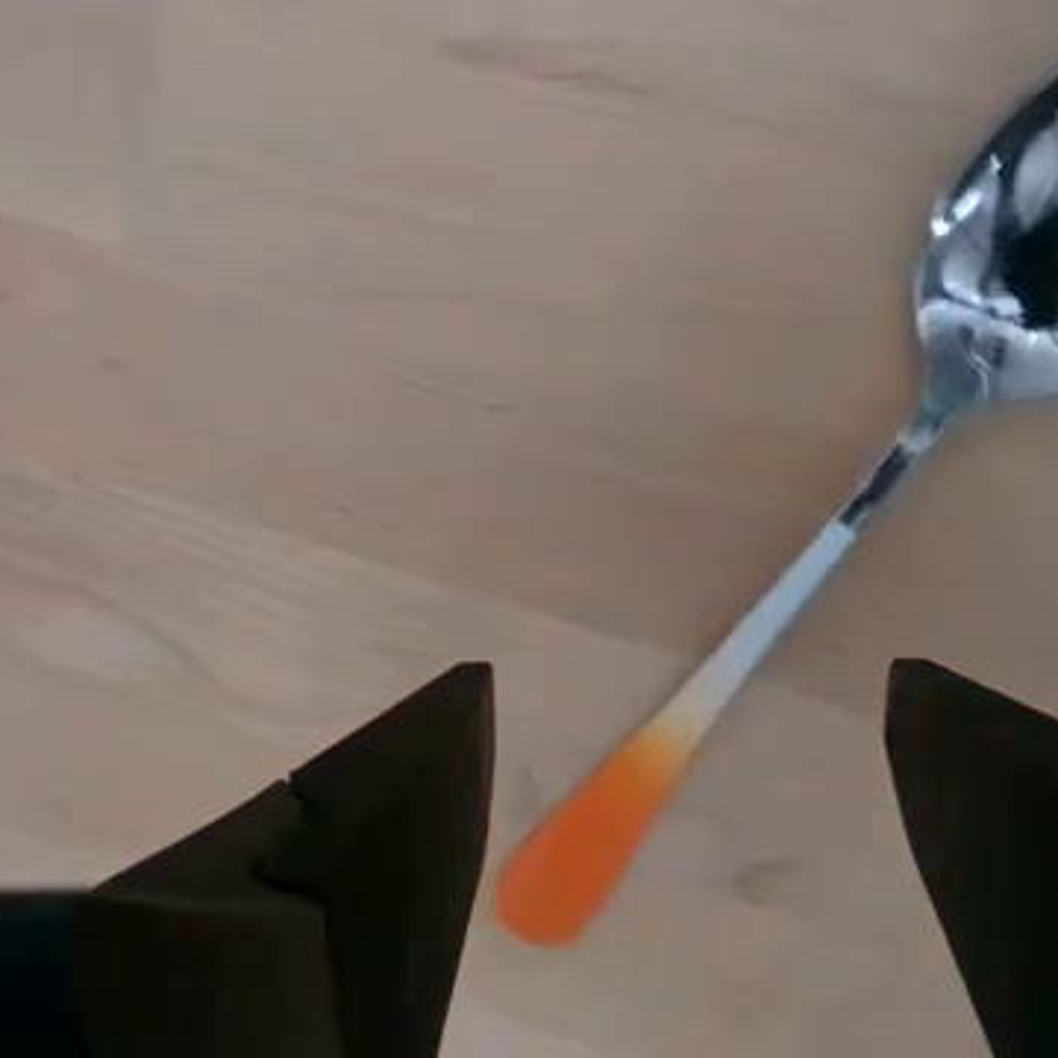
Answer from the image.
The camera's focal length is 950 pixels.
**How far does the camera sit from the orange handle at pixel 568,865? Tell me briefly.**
The orange handle at pixel 568,865 sits 20 cm from the camera.

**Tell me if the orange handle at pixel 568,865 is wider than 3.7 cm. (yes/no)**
No

